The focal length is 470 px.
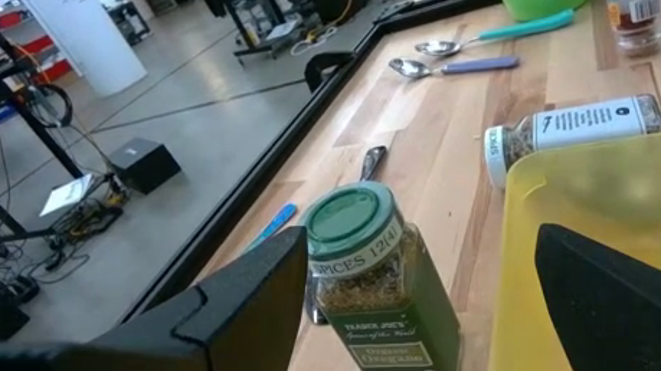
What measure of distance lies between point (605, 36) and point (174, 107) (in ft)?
14.838

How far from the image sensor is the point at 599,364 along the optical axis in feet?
0.255

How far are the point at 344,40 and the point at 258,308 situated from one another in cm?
426.0

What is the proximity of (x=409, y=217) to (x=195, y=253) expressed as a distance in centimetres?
19.0

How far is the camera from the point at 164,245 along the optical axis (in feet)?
8.272

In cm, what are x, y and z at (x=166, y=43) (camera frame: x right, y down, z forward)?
(-205.9, -180.2, 605.3)

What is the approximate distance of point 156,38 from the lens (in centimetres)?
621.9

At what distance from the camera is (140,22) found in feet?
19.153

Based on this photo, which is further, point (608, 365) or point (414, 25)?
point (414, 25)

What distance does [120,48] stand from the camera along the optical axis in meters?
5.347

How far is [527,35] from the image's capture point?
522 millimetres

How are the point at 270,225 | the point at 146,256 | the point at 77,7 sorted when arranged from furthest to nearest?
the point at 77,7 > the point at 146,256 > the point at 270,225

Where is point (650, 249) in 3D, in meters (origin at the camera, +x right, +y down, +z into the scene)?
(0.172, 0.035, 0.234)

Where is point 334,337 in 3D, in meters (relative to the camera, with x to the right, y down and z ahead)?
(0.004, 0.092, 0.288)

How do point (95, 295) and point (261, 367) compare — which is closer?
point (261, 367)

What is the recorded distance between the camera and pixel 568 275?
0.286ft

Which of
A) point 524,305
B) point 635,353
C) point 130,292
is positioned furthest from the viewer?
point 130,292

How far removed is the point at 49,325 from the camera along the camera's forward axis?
2.357m

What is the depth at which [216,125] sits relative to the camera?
3707 millimetres

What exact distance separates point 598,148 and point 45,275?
10.442 feet

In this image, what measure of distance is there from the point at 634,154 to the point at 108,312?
2384 millimetres

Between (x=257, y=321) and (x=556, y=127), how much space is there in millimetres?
264

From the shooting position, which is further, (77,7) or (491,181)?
(77,7)
